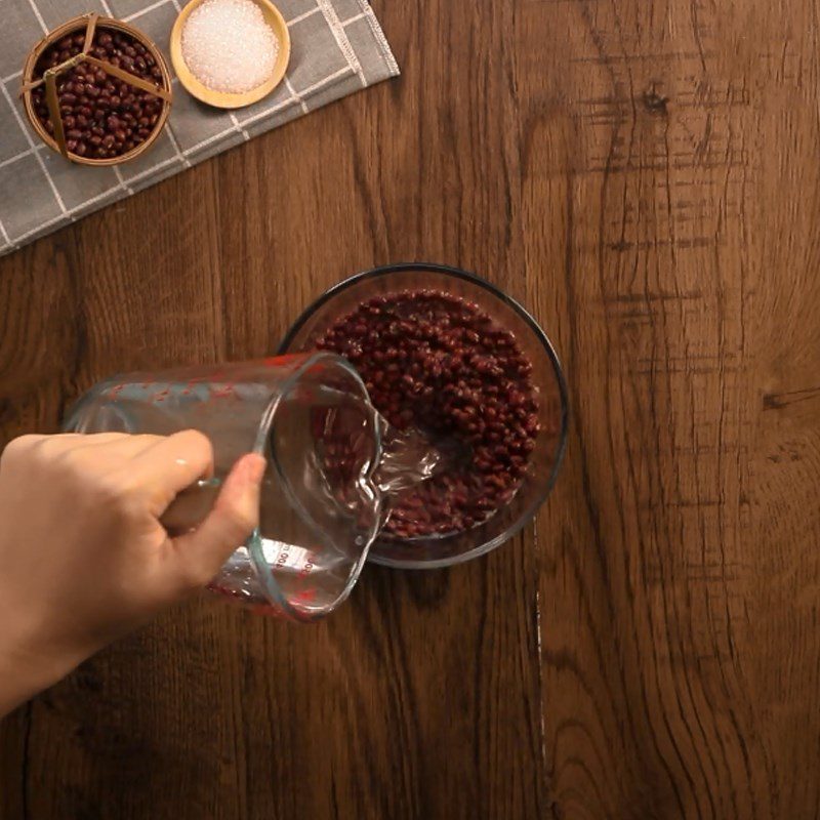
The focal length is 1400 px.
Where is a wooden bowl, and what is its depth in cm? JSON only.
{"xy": [73, 30], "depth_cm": 80.2}
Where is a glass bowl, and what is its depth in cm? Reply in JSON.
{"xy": [541, 381], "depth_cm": 80.3}
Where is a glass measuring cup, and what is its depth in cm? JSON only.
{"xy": [295, 480], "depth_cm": 73.8}
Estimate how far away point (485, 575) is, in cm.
83.3
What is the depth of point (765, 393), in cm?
84.1
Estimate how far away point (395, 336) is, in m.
0.79
